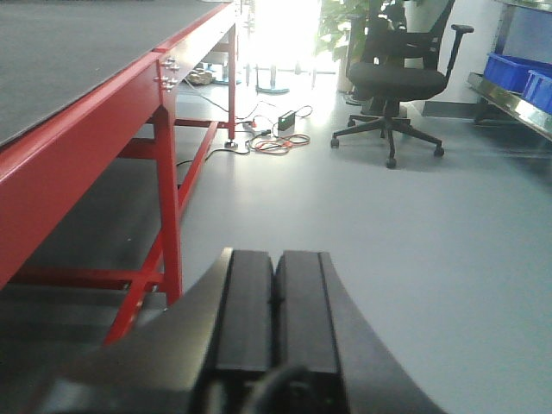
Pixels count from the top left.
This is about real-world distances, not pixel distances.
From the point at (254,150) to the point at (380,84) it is 0.75 m.
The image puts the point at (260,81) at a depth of 3.49 m.
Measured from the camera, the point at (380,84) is 2.14 m away.
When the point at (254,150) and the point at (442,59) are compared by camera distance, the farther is the point at (442,59).
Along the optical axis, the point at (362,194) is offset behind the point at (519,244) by 0.29 m.
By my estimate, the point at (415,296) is 1.42 m from the camera.
